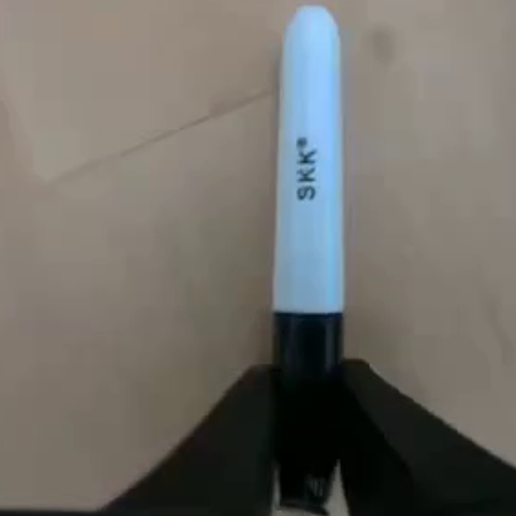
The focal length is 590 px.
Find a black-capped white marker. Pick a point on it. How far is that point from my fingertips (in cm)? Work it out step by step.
Where the fingertips would meet: pixel (298, 386), depth: about 10.9 cm
Black-capped white marker: pixel (308, 218), depth: about 8.4 cm
Ahead = object depth - fingertip depth = 8.4 - 10.9 = -2.5 cm
Right of the fingertips: about -0.1 cm
Down from the fingertips: about -2.8 cm
Straight-line distance = sqrt(ahead^2 + right^2 + down^2) = sqrt((-2.5)^2 + (-0.1)^2 + (-2.8)^2) = 3.8 cm
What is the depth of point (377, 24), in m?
0.080
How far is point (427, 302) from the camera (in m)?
0.085
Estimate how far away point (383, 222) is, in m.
0.084
